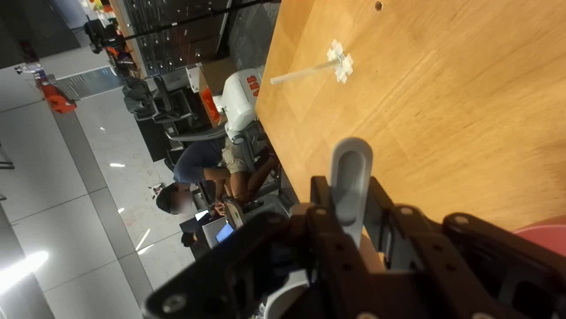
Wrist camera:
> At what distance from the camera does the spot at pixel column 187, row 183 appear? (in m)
2.67 m.
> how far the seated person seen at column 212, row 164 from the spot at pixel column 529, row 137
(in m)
2.61 m.
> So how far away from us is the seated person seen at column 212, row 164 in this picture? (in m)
2.73 m.
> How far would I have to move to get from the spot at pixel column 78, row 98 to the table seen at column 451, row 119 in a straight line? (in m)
4.75 m.
